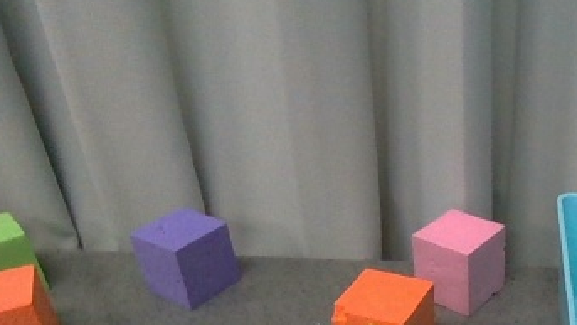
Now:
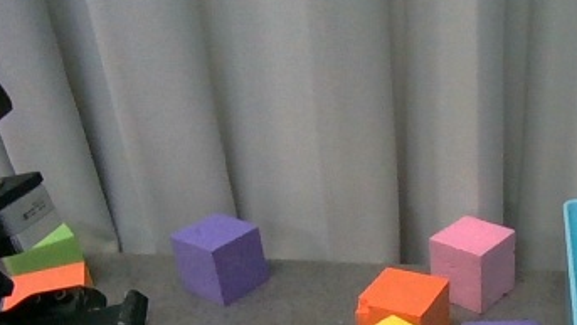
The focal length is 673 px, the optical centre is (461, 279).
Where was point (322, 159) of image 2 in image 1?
[295, 149]
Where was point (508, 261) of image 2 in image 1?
[498, 258]
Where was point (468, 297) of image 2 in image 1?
[455, 298]
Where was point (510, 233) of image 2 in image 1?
[500, 228]
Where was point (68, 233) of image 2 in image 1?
[18, 231]
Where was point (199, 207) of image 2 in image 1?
[163, 202]
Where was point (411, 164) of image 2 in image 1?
[392, 153]
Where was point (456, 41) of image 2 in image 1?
[440, 20]
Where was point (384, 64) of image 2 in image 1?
[361, 46]
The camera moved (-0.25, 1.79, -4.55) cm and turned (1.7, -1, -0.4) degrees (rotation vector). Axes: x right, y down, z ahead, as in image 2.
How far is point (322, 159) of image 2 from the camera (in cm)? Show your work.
Same point in image 1: (295, 149)
Lens distortion: small
With the camera's turn undone = (295, 149) rotated by (-1.7, 1, 0.4) degrees = (309, 169)
Disparity in x = 309 - 322 = -13 px
Pixels from centre = 309 - 461 = -152 px
Depth = (focal length * move right - pixels from centre * move ahead) / disparity = (673 * (-0.25) - (-152) * (-4.55)) / (-13) = (-168.25 - 691.6) / (-13) = -859.85 / (-13) = 66.1 cm
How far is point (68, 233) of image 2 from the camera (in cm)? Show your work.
Same point in image 1: (18, 231)
Lens distortion: too large to triangulate
Depth by eye ≈ 64.9 cm
